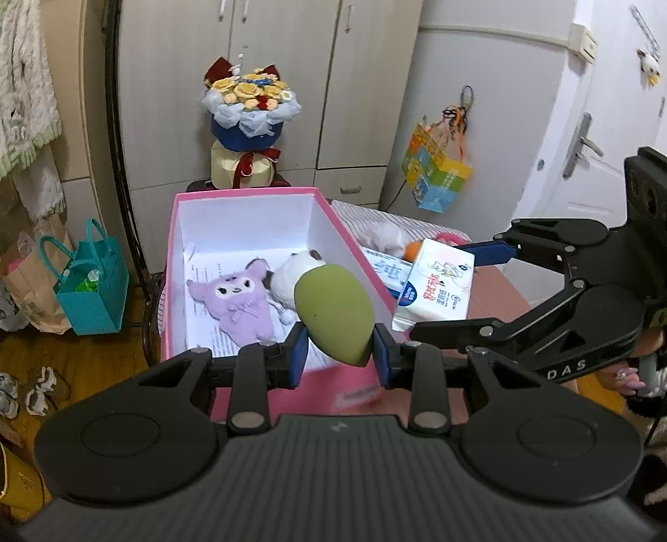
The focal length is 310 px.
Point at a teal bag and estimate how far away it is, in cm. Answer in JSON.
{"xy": [94, 313], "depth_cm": 70.4}
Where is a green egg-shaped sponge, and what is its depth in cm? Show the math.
Position in the image: (332, 302)
Edge pixels: (313, 269), (365, 364)
Span in the image = sqrt((365 - 313)^2 + (364 - 269)^2) = 108 px
True span ≈ 5.3 cm
Depth = focal length * true span / span in the image = 310 * 5.3 / 108 = 15.2 cm
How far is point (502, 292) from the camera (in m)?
0.507
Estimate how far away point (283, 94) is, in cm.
71.5
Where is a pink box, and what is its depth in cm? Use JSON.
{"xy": [219, 230], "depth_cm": 42.5}
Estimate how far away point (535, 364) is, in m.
0.111
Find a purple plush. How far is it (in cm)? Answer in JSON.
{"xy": [234, 298], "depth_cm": 34.3}
